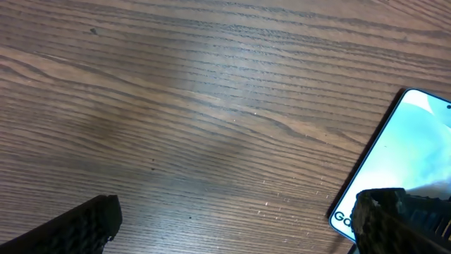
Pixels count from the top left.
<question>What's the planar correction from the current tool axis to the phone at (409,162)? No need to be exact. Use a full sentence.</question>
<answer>The alignment correction needed for the phone at (409,162) in the end effector's frame is 19 cm to the right and 6 cm down.</answer>
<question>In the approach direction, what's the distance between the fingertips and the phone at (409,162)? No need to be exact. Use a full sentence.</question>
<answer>The approach depth from the fingertips to the phone at (409,162) is about 12 cm.</answer>
